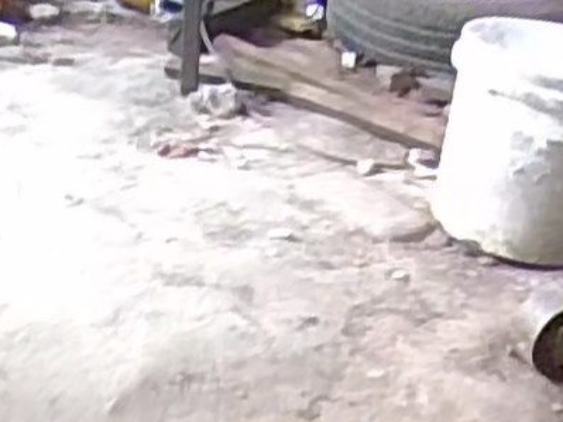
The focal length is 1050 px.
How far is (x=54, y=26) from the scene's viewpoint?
6.171ft

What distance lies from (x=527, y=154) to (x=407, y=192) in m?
0.249

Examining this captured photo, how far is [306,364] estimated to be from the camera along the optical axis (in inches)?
42.37

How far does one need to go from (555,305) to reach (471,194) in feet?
0.896

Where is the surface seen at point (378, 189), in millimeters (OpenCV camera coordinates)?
(136, -29, 1469)

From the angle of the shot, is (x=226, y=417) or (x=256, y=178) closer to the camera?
(x=226, y=417)

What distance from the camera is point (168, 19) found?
197.3 cm

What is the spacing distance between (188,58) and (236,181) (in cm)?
41.9

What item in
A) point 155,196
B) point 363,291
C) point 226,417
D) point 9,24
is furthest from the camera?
point 9,24

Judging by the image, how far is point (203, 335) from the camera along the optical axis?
3.707ft

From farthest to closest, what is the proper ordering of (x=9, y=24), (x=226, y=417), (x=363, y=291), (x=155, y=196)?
(x=9, y=24) → (x=155, y=196) → (x=363, y=291) → (x=226, y=417)

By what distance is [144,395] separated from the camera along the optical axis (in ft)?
3.327

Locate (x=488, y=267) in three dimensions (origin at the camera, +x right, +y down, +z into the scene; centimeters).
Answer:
(25.8, 7.0, 130.8)

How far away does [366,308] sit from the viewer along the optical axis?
3.912 feet

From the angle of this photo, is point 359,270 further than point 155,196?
No

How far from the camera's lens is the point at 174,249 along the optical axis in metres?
1.284

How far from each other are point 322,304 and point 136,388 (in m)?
0.260

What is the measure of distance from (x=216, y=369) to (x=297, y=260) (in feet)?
0.880

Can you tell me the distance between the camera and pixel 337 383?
3.460 ft

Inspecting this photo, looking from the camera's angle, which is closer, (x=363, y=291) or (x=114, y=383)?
(x=114, y=383)

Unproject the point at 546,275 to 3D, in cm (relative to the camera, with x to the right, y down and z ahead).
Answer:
(31.7, 7.8, 125.9)

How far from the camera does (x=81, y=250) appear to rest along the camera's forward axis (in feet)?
4.157

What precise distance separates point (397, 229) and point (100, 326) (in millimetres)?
418
